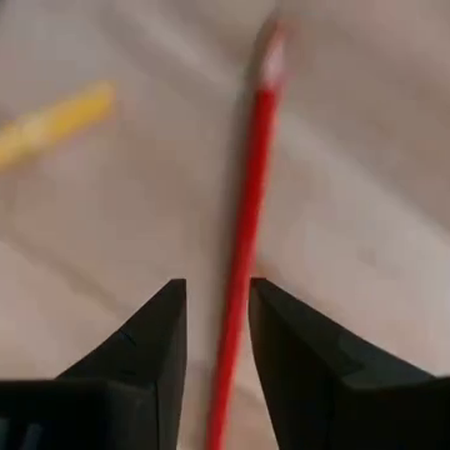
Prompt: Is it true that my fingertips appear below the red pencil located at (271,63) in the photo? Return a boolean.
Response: true

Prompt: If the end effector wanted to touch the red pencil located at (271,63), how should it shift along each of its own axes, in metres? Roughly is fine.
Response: right by 0.02 metres, then up by 0.06 metres, then forward by 0.04 metres

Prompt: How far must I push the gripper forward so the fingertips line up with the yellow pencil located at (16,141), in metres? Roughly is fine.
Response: 0.04 metres

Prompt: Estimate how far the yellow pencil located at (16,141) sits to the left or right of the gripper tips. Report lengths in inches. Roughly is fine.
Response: left by 3 inches

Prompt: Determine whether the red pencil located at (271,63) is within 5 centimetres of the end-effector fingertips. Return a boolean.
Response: false

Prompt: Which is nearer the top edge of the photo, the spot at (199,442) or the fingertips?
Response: the fingertips

